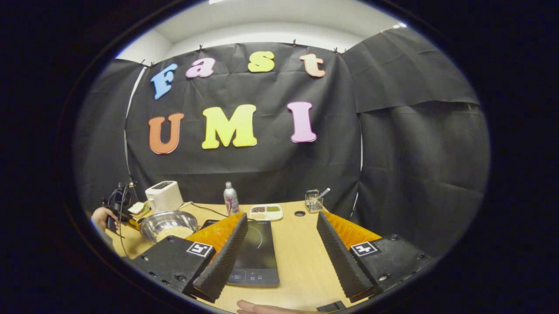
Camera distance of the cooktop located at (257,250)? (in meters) Roughly 0.335 meters.
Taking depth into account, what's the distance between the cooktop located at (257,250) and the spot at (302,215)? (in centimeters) Roughly 32.7 centimeters.
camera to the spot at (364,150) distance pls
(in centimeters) Roughly 86.4 centimeters.
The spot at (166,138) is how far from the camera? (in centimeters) Roughly 72.8 centimeters.
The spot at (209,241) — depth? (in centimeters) Roughly 8.2 centimeters.
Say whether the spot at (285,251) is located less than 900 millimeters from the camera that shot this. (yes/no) Yes.
